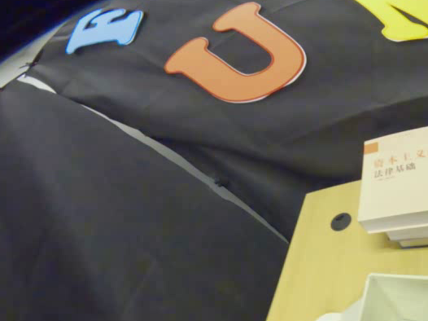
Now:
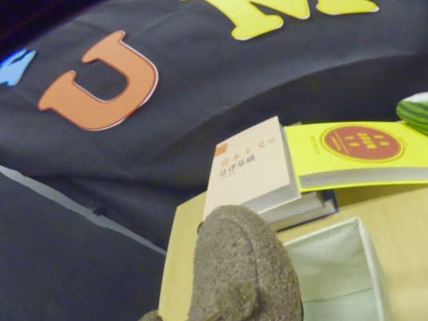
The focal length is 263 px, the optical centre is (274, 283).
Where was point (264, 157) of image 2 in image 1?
[425, 169]
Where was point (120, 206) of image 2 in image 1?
[246, 182]
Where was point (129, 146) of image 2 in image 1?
[269, 123]
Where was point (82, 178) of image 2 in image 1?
[208, 147]
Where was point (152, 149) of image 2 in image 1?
[294, 131]
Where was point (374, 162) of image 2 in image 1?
out of view
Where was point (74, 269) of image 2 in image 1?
[184, 236]
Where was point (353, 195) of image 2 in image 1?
out of view
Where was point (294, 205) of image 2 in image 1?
out of view
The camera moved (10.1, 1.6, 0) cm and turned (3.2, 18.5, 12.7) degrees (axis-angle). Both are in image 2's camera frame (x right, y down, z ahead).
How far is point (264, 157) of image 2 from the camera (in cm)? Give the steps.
Same point in image 1: (425, 169)
Lens distortion: too large to triangulate
Estimated depth: about 40.8 cm
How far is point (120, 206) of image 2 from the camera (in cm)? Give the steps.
Same point in image 1: (246, 182)
Lens distortion: too large to triangulate
Estimated depth: about 74.6 cm
